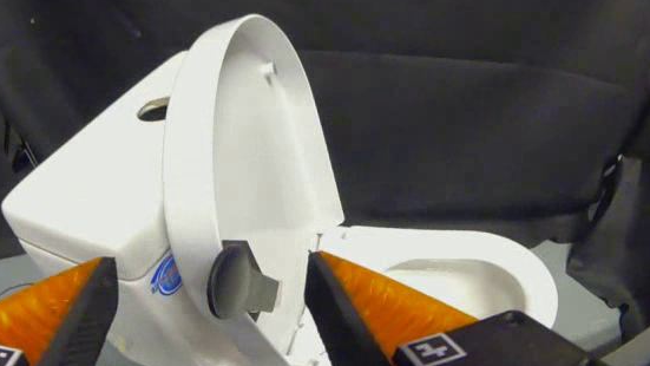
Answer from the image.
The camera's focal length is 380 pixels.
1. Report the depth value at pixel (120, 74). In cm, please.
73 centimeters from the camera.
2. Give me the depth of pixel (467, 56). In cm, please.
I'd estimate 70 centimeters.
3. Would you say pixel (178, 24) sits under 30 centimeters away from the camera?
no
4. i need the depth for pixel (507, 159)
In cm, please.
Close to 90 centimeters.
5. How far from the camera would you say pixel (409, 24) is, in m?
0.65 meters, roughly.
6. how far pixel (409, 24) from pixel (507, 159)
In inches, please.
Roughly 19 inches in a straight line.
